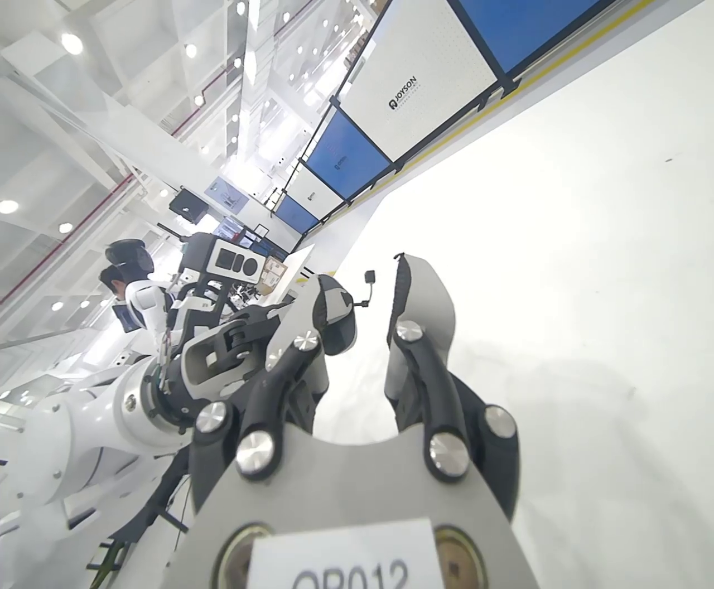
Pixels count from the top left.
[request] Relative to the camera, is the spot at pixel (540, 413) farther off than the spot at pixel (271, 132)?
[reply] no
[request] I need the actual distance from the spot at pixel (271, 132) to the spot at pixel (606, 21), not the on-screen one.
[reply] The real-world distance between the spot at pixel (271, 132) and the spot at pixel (606, 21) is approximately 18.7 feet.
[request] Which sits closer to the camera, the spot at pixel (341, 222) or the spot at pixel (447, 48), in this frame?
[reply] The spot at pixel (341, 222) and the spot at pixel (447, 48) differ in depth, and the closer of them is the spot at pixel (447, 48).
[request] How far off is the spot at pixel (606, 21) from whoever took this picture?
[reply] The distance from the camera to the spot at pixel (606, 21) is 4.6 feet.
